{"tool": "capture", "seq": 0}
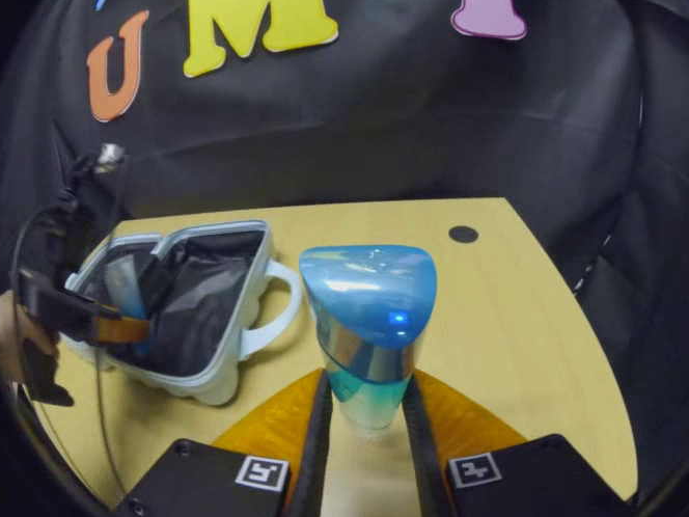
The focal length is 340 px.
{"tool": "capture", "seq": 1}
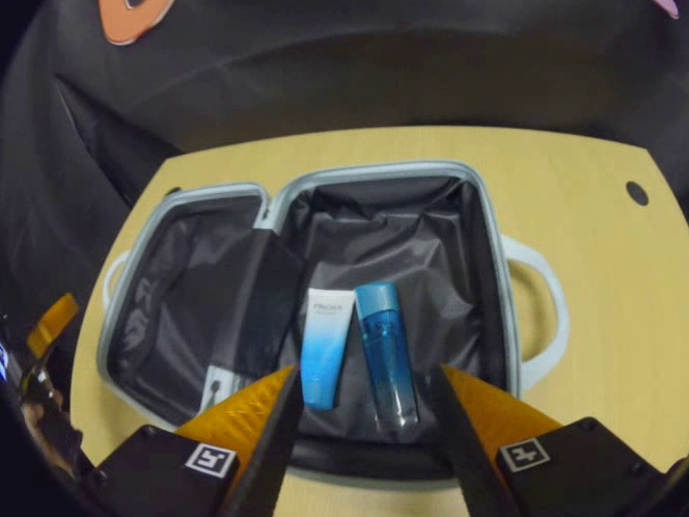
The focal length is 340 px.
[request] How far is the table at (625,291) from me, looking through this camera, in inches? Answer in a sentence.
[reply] In this image, the depth of the table at (625,291) is roughly 12.1in.
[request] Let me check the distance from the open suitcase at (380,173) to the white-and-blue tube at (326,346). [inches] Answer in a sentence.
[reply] The distance separating the open suitcase at (380,173) and the white-and-blue tube at (326,346) is roughly 7.6in.
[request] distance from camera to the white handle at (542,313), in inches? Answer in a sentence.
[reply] Seen from the camera, the white handle at (542,313) lies at a depth of 12.7in.
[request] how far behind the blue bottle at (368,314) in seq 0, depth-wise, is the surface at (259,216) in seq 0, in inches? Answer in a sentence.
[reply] The extra depth of the surface at (259,216) in seq 0 over the blue bottle at (368,314) in seq 0 is 26.1in.
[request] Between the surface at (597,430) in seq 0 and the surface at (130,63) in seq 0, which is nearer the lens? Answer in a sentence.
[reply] When the surface at (130,63) in seq 0 and the surface at (597,430) in seq 0 are compared by distance to the camera, the closer is the surface at (597,430) in seq 0.
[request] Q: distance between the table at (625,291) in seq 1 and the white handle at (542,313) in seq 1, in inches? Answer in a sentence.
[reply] The direct distance between the table at (625,291) in seq 1 and the white handle at (542,313) in seq 1 works out to 5.0in.
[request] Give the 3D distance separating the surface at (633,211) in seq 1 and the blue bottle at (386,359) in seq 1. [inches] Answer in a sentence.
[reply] Taking depth into account, the surface at (633,211) in seq 1 and the blue bottle at (386,359) in seq 1 are 17.3in apart.
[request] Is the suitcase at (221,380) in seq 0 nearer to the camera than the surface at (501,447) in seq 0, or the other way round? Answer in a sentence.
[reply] Measured from the camera, the closer of the surface at (501,447) in seq 0 and the suitcase at (221,380) in seq 0 is the surface at (501,447) in seq 0.
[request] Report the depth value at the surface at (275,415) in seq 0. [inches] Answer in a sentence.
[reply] The distance from the camera to the surface at (275,415) in seq 0 is 4.0in.
